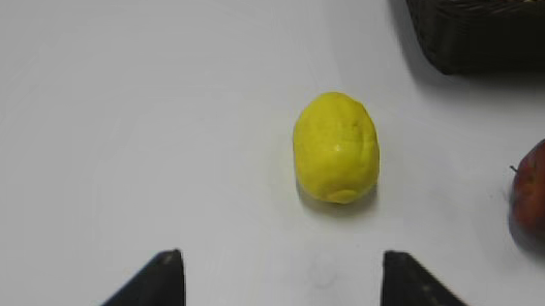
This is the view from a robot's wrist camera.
From the image, the width of the paler lumpy yellow fruit located at (336, 146) is estimated at 0.05 m.
The camera sees the paler lumpy yellow fruit located at (336, 146) at a depth of 0.29 m.
